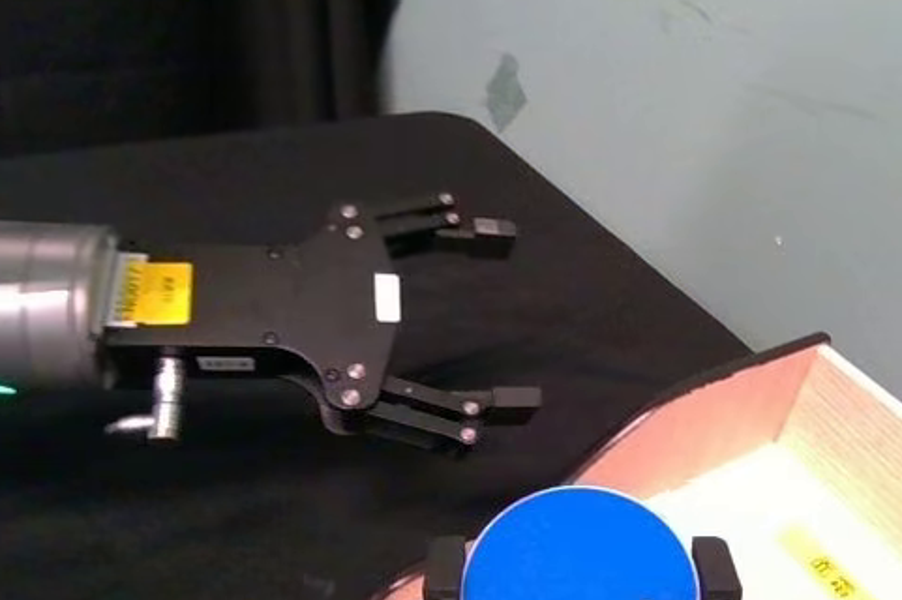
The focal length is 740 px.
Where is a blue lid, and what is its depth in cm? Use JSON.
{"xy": [580, 589], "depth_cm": 15.3}
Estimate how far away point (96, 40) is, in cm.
71.9
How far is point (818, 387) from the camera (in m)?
0.29
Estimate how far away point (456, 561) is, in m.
0.16
